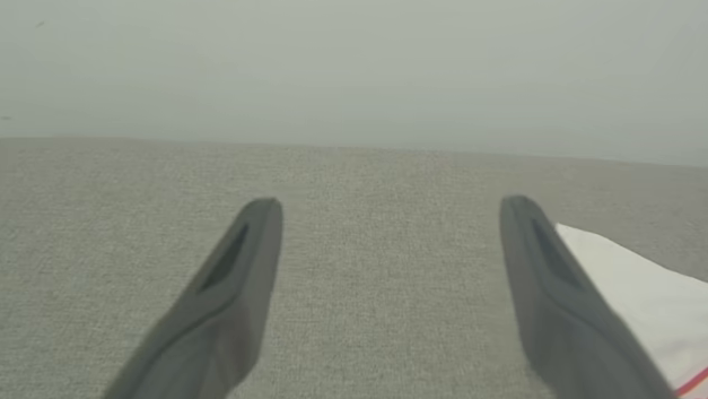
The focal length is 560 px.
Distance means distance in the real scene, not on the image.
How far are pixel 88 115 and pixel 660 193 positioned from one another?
1.936ft

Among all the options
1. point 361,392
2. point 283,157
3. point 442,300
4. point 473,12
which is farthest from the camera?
point 473,12

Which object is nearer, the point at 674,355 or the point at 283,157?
the point at 674,355

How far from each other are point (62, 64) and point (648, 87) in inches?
25.66

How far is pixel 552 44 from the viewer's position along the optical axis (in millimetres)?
583

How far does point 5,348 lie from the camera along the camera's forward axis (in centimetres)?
27.9

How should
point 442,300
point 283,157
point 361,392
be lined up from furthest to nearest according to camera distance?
point 283,157, point 442,300, point 361,392

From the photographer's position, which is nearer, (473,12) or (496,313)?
(496,313)

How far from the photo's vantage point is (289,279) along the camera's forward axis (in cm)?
32.1

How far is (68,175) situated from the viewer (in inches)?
16.50

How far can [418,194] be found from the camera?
1.334 feet

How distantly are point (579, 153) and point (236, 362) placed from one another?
0.649 m

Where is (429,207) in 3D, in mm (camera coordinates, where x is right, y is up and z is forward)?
(53, -6, 389)

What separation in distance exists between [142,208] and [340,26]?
299 mm

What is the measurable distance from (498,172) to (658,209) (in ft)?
0.413

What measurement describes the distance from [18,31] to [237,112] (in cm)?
23.1

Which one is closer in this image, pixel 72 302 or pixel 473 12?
pixel 72 302

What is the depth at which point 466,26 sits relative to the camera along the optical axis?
0.574 metres

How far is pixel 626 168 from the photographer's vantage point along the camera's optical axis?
18.39 inches

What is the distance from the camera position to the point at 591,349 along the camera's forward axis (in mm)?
69

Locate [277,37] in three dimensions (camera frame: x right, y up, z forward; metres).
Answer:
(-0.081, 0.170, 0.586)

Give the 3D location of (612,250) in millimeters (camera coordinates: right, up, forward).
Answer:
(167, -33, 345)

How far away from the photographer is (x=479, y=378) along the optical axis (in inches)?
10.51
